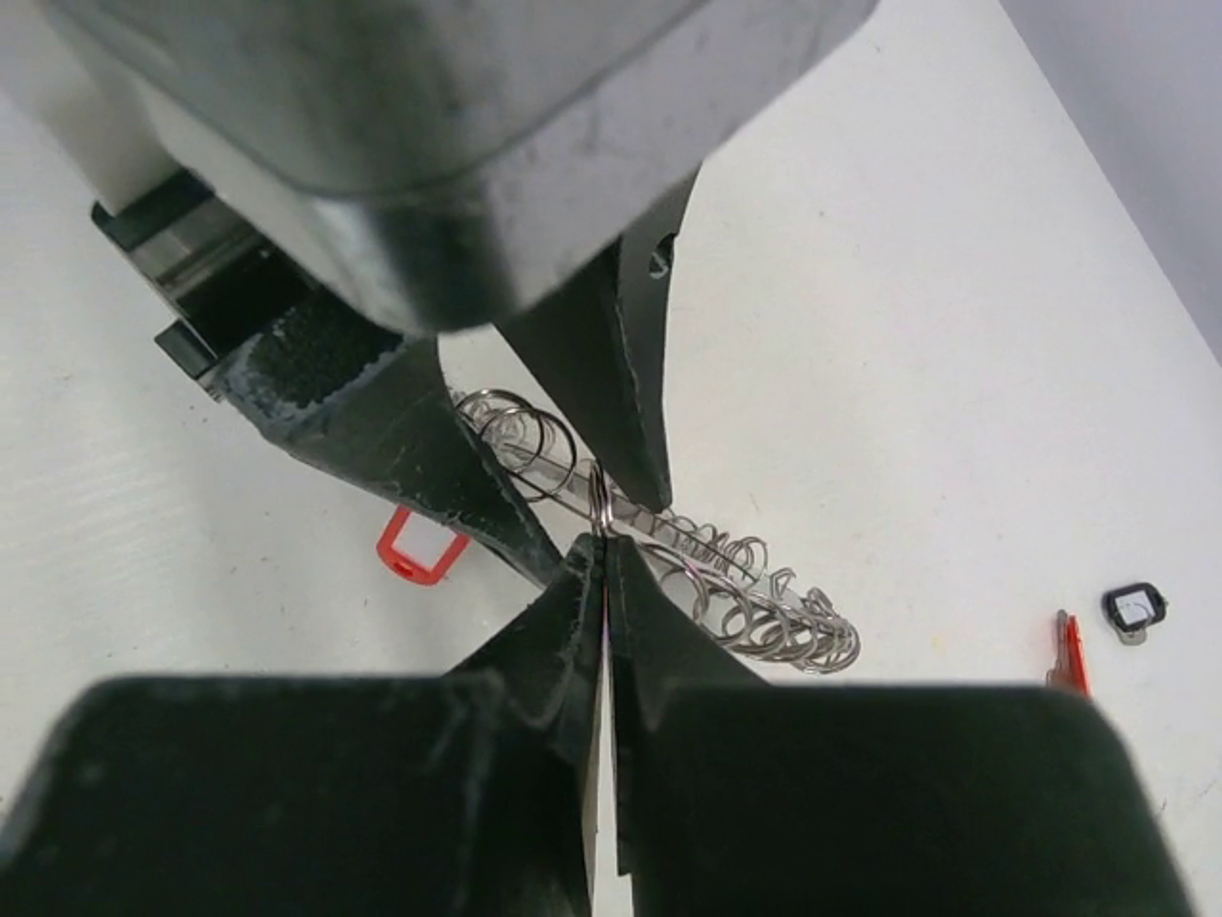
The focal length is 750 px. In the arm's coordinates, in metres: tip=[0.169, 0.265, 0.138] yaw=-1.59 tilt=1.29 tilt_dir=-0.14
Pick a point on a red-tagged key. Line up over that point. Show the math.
Red-tagged key: pixel (417, 545)
Where the gripper would land: (472, 640)
Offset right in the picture ≈ -0.022 m
Offset up in the picture ≈ 0.031 m
Picture right, in the arm's axes = (cos(yaw), sin(yaw)) = (cos(-1.59), sin(-1.59)) = (-0.019, -1.000)
Picture up, in the arm's axes = (-sin(yaw), cos(yaw)) = (1.000, -0.019)
Move = offset right × picture right + offset up × picture up = -0.022 × (-0.019, -1.000) + 0.031 × (1.000, -0.019) = (0.031, 0.021) m
Goal = tip + move = (0.169, 0.265) + (0.031, 0.021) = (0.200, 0.286) m
Length of the move = √(0.031² + 0.021²) = 0.037 m
Lined up before the move (within 0.02 m)? 0.037 ≥ 0.02, so no
